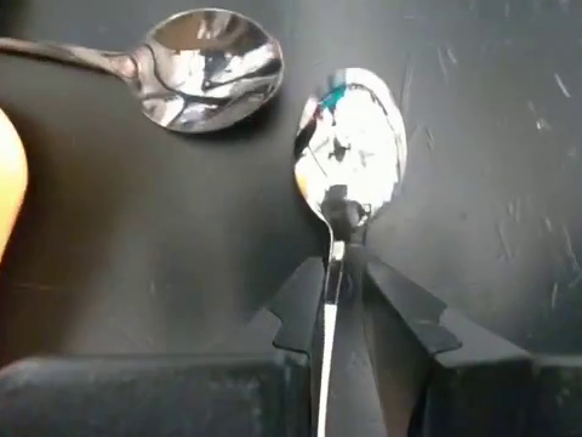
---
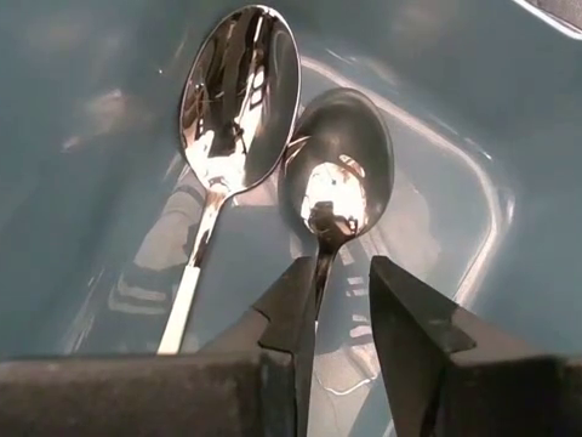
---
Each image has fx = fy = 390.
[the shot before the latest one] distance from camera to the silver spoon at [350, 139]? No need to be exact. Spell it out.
Five inches

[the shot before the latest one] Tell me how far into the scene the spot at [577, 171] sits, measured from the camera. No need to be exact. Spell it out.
Five inches

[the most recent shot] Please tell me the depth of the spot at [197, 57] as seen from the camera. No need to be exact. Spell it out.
Five inches

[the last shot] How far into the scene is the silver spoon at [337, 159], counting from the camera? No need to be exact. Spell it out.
Five inches

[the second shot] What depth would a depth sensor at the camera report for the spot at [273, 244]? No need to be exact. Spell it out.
Five inches

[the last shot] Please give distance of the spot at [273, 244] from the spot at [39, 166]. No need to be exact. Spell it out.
Three inches

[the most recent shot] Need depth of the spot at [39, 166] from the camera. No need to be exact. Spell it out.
Five inches

